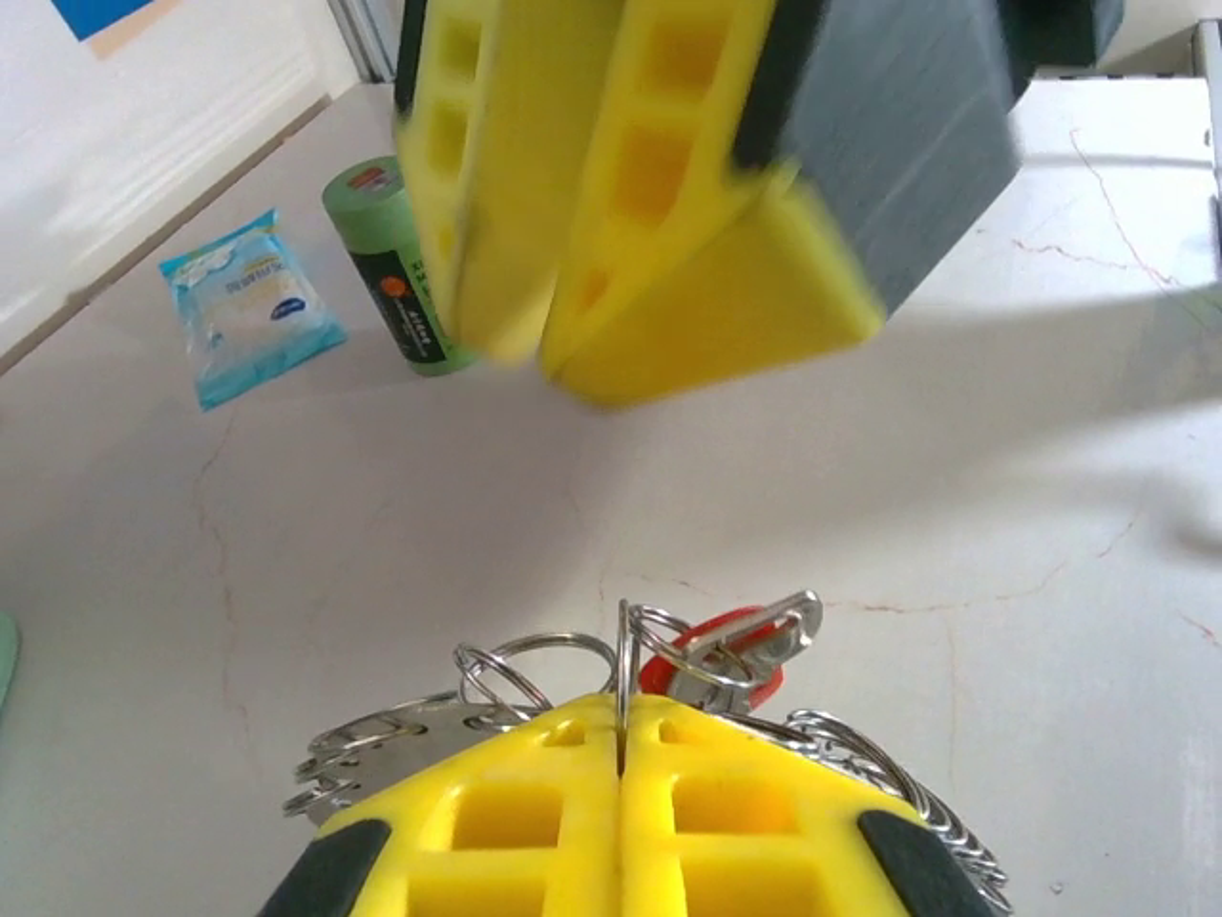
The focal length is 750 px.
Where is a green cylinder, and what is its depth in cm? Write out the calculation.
Location: (367, 205)
Opposite edges: (354, 167), (436, 375)
Size in the image = √((436 − 354)² + (375 − 167)²) = 224 px
True size ≈ 11.3 cm
Distance = focal length × true size ÷ size in the image = 750 × 11.3 ÷ 224 = 37.8 cm
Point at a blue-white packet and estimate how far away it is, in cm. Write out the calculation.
Location: (252, 316)
Opposite edges: (187, 335), (303, 277)
Size in the image = √((303 − 187)² + (335 − 277)²) = 130 px
True size ≈ 8.3 cm
Distance = focal length × true size ÷ size in the image = 750 × 8.3 ÷ 130 = 47.9 cm
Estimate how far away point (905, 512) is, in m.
0.308
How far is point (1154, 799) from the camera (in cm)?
22.7
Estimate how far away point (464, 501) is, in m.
0.358
